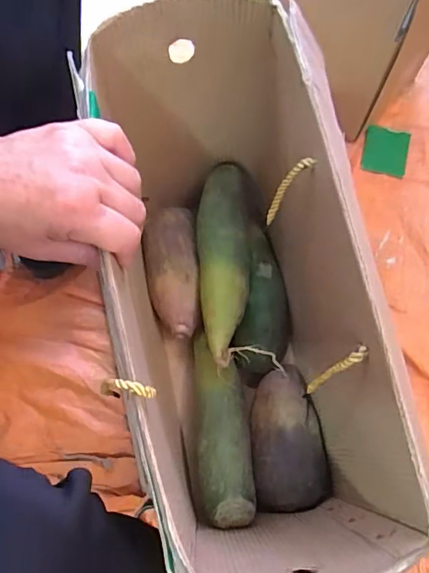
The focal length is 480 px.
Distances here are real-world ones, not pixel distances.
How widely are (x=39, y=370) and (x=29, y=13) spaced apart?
0.401 meters

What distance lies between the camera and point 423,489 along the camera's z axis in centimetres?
25.1

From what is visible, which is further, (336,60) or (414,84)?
(414,84)

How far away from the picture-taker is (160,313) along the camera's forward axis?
0.505 m

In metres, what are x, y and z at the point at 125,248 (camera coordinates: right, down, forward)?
(-0.055, -0.021, 0.298)

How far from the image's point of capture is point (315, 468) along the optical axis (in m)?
0.438

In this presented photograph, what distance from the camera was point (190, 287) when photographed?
491mm

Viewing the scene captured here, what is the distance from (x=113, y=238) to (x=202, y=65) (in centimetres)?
19.6

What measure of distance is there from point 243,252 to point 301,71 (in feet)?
0.599

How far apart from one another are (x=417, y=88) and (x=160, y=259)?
1.765 feet

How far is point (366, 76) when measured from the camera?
0.637 m

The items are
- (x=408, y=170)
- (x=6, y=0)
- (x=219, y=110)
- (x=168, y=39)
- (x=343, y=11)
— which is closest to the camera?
(x=6, y=0)

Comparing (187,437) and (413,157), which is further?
(413,157)

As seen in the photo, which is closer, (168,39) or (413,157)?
(168,39)

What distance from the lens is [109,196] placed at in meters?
0.292

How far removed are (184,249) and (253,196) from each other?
0.314 ft

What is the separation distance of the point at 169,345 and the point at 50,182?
30.0 cm

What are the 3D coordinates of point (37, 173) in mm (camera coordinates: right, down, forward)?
(-99, -61, 276)

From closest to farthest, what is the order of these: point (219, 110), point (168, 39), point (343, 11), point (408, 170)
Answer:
point (168, 39)
point (219, 110)
point (343, 11)
point (408, 170)

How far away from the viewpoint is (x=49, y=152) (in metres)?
0.284

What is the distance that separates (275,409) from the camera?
456 millimetres

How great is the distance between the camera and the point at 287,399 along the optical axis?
45.8 centimetres

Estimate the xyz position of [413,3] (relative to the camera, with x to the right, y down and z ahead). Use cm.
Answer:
(20.0, -28.1, 54.9)
